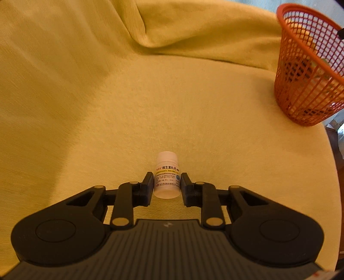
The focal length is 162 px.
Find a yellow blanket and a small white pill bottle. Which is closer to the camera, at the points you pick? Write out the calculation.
Yellow blanket: pixel (150, 97), depth ≈ 24.9 cm
Small white pill bottle: pixel (166, 172), depth ≈ 13.7 cm
Depths: 13.7 < 24.9
Closer to the camera: small white pill bottle
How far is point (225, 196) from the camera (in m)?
0.09
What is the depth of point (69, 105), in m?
0.23
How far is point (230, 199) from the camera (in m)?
0.09
